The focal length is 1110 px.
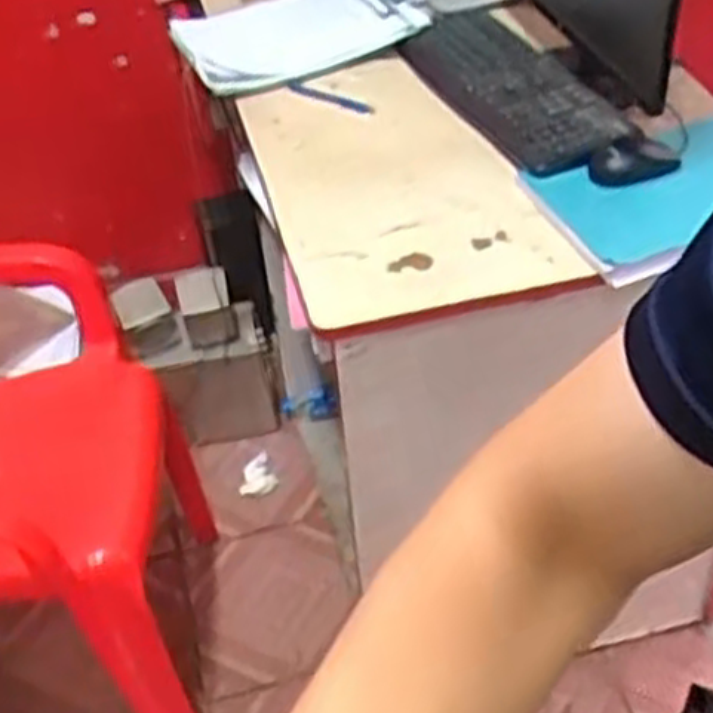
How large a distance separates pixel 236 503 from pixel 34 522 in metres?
0.65

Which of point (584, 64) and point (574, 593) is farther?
point (584, 64)

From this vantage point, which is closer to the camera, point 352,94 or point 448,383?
point 448,383

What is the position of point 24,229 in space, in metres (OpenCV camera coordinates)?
(-0.745, -0.286, 2.476)

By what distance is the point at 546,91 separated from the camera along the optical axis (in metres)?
1.39

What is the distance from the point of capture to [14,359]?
2098 mm

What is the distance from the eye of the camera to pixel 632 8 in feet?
5.59

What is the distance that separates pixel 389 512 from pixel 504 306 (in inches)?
12.59

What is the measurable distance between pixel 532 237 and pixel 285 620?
2.578ft

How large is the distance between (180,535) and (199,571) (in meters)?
0.08

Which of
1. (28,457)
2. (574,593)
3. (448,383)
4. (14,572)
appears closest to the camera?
(574,593)

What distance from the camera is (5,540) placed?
4.178ft

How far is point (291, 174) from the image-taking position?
52.80 inches

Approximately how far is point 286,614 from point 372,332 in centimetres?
71.5

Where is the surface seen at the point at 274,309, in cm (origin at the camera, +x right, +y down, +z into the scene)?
(-14.9, -8.7, 201.7)

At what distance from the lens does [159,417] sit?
1.63 m

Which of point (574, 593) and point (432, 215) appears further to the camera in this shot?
point (432, 215)

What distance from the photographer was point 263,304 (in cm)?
200.1

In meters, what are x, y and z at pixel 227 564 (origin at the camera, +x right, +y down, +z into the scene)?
(-0.215, 0.346, 1.854)

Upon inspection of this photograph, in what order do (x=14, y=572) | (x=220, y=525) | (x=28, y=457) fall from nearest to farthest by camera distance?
(x=14, y=572)
(x=28, y=457)
(x=220, y=525)

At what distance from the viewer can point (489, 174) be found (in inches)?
51.17

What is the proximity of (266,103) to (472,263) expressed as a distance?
16.48 inches

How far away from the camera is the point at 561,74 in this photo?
1425 millimetres
